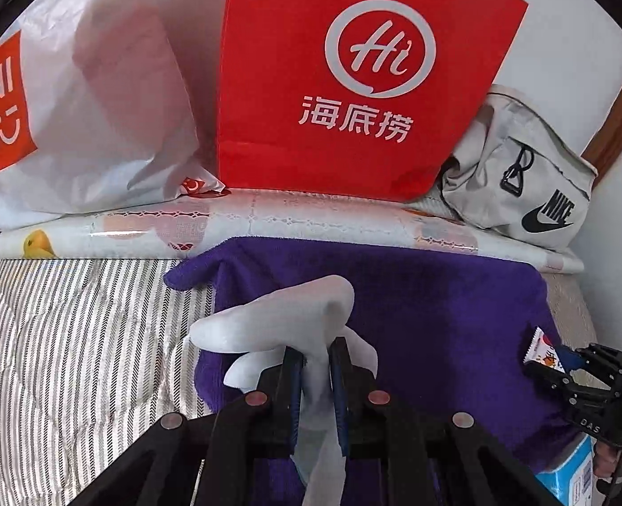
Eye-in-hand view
Prompt: How far is point (460, 183) from me, looking through this camera, in cm?
Response: 29.2 cm from the camera.

Prompt: Compute the norm of the vector from point (146, 165) to point (126, 437). (Unit: cm)
Response: They're about 18.9 cm apart.

Prompt: What distance is point (208, 400) from the camera at, in cm?
Response: 11.6 cm or so.

Prompt: Say the depth of point (431, 135). (Unit: cm)
Response: Depth: 22.1 cm.

Prompt: Does point (126, 437) or point (540, 201) sit farther from the camera?
Response: The more distant is point (540, 201).

